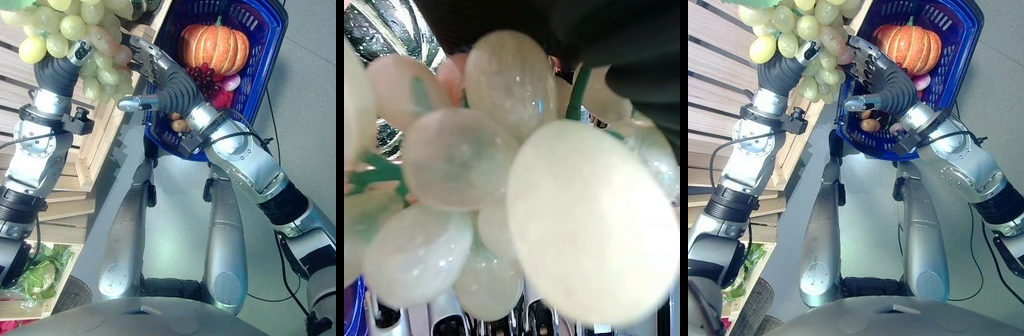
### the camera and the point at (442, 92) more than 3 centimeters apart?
yes

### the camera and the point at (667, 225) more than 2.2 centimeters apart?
yes

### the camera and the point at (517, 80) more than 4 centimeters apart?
yes

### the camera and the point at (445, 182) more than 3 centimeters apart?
yes

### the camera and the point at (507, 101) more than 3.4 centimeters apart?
yes

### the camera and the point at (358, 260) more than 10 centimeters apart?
no

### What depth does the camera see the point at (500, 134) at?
6.2 centimeters

